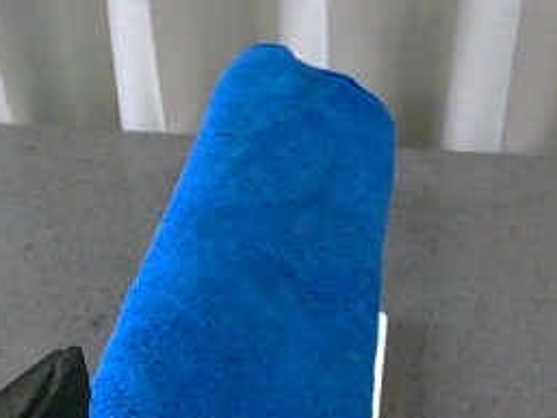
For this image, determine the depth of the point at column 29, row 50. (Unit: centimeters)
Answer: It's 74.6 centimeters away.
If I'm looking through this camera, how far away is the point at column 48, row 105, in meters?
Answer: I'd say 0.782 meters.
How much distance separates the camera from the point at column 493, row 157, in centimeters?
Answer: 72.0 centimeters.
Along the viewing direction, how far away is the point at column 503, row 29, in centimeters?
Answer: Its depth is about 65.3 centimeters.
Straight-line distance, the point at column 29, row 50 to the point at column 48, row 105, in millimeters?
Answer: 55 millimeters
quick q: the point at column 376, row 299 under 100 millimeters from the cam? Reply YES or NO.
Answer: NO.
